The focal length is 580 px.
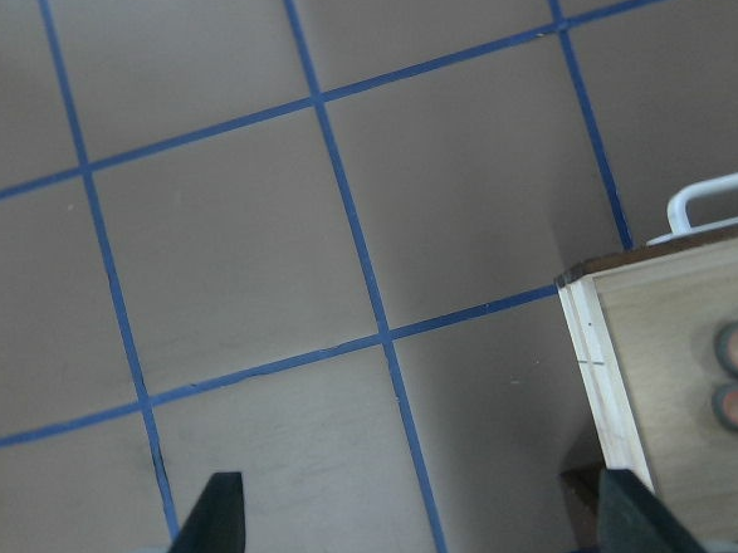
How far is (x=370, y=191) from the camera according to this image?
0.561 m

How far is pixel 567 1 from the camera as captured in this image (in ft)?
1.823

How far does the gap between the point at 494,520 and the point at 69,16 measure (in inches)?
25.53

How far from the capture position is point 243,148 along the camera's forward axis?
0.572m

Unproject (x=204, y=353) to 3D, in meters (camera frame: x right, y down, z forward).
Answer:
(-0.159, 0.075, 0.566)

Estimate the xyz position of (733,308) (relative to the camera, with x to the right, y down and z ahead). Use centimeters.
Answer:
(26.7, 2.3, 42.1)

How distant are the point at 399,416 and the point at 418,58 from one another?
1.134 feet

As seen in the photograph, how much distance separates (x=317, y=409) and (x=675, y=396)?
0.306 m

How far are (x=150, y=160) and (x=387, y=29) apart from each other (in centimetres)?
26.7

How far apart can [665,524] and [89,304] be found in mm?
568

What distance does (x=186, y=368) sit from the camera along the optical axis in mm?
566

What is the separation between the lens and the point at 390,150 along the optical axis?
561 millimetres

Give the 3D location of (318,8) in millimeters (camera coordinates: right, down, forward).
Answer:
(-50, -265, 572)

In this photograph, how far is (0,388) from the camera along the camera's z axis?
578mm

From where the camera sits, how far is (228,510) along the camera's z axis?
0.427 feet

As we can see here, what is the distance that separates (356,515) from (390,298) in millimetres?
207

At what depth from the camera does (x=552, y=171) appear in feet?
1.804

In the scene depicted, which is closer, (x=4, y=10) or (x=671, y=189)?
(x=671, y=189)

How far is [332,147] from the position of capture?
1.856ft

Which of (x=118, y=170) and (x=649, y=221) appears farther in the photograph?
(x=118, y=170)

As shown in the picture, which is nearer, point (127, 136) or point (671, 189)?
point (671, 189)
